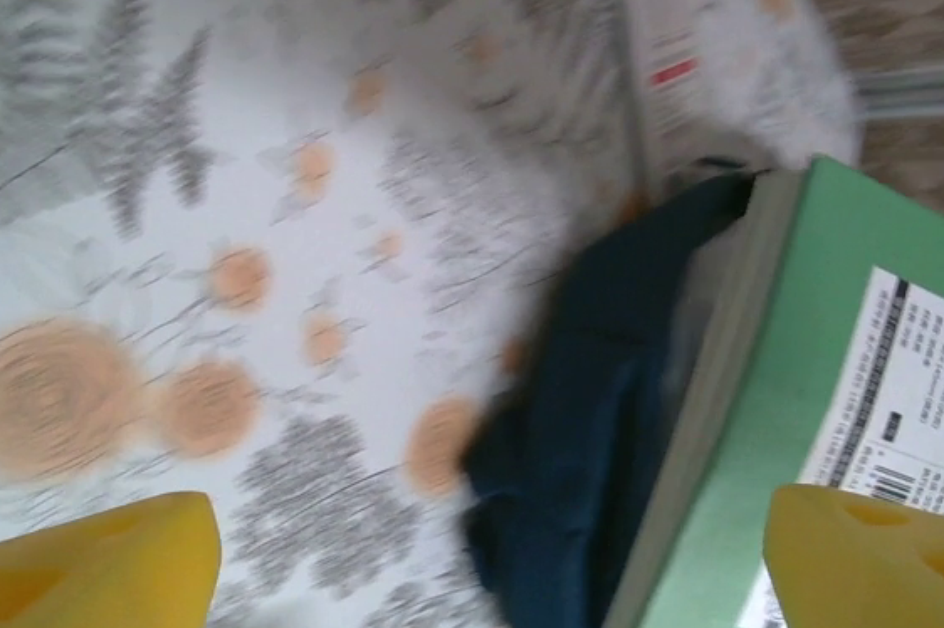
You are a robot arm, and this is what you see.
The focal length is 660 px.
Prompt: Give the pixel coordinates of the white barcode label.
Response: 904,397

